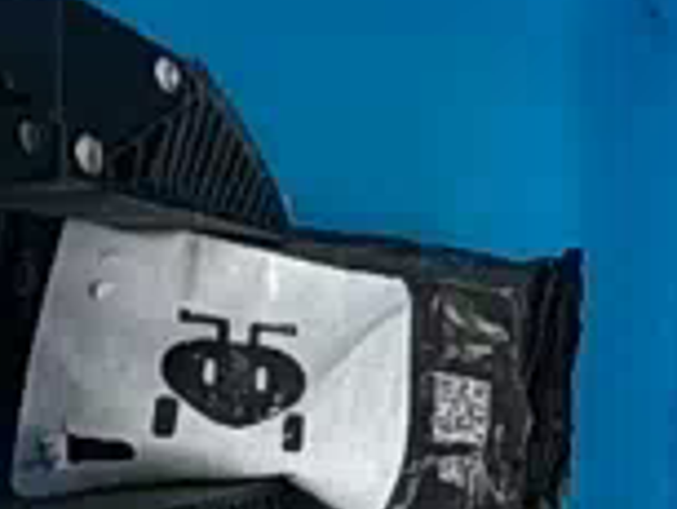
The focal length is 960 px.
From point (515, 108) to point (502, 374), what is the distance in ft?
0.32

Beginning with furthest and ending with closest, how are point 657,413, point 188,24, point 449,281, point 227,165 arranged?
point 657,413, point 188,24, point 449,281, point 227,165

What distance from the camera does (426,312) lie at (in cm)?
19.2

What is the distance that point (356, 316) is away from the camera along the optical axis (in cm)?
18.7

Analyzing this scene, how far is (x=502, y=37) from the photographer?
268 mm

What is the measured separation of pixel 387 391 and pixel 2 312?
6.7 cm

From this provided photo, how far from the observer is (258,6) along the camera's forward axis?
24.1 centimetres

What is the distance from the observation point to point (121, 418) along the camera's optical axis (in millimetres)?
178

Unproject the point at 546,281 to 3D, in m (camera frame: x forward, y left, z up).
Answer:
(0.205, -0.044, -0.005)

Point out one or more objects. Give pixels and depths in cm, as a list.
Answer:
- black packet (484,409): 19.4 cm

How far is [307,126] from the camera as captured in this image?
0.792ft

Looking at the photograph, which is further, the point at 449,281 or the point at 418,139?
the point at 418,139

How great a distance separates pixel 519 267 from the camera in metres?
0.20

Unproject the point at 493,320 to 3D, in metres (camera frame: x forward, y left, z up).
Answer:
(0.197, -0.032, -0.013)

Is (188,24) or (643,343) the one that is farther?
(643,343)

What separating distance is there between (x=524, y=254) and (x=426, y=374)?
80 mm

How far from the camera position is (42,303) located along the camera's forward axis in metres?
0.18

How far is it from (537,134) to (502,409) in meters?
0.10
